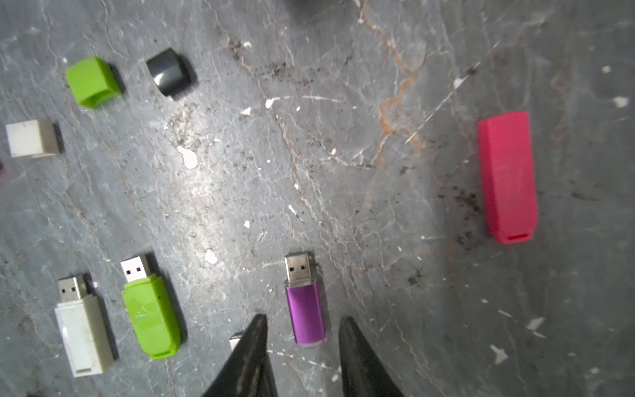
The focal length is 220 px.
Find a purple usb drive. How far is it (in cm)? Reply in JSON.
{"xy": [303, 296], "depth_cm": 11.9}
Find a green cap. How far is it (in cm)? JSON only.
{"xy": [93, 84], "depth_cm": 11.0}
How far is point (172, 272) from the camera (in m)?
0.13
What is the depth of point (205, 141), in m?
0.12
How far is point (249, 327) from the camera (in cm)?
8.9
